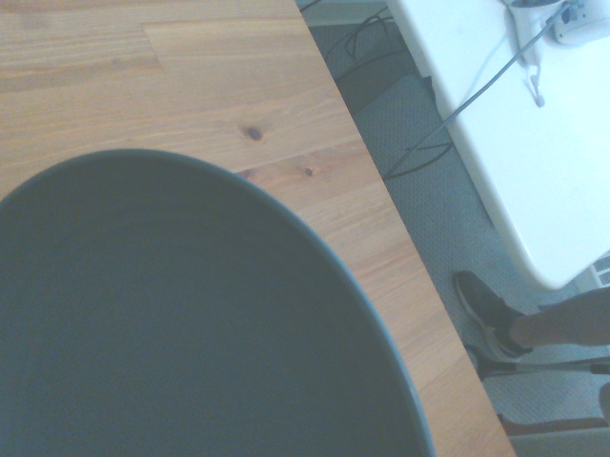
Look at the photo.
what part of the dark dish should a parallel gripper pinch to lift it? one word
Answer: Rim
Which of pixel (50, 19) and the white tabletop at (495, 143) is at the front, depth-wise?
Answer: pixel (50, 19)
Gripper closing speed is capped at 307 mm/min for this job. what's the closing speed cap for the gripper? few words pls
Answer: 307 mm/min
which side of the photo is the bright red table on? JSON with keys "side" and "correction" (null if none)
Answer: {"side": "right", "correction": "the table there is white, not red"}
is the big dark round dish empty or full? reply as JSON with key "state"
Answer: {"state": "empty"}
